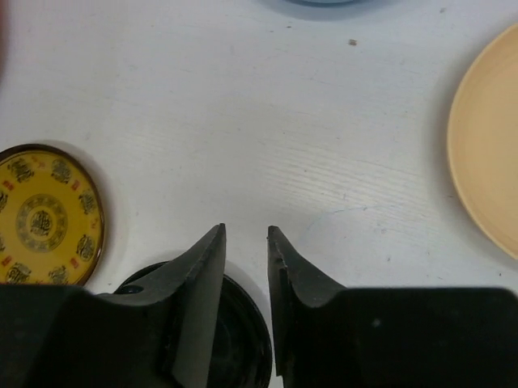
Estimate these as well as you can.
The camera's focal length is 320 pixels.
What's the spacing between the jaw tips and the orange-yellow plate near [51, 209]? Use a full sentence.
The orange-yellow plate near [51, 209] sits 24.1 cm from the gripper's fingertips.

